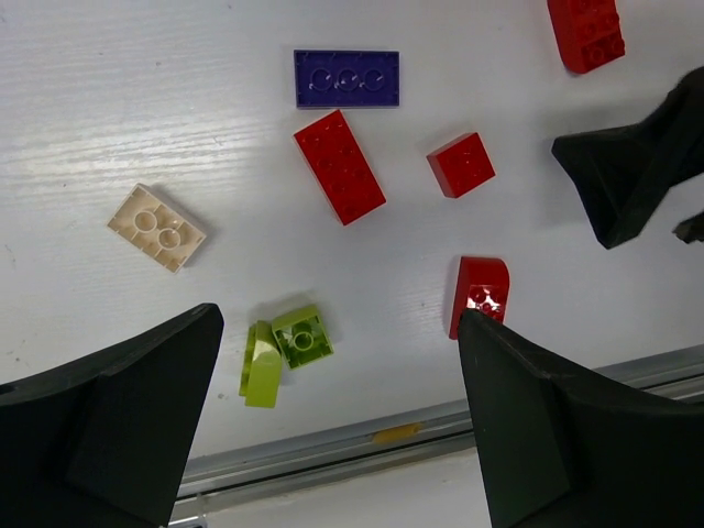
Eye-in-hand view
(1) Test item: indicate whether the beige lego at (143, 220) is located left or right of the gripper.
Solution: left
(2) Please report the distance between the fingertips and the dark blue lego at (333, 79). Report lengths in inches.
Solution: 6.7 in
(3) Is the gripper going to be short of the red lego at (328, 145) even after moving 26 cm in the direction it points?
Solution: no
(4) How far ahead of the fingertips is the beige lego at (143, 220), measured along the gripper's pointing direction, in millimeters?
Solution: 95 mm
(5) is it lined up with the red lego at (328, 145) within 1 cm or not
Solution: no
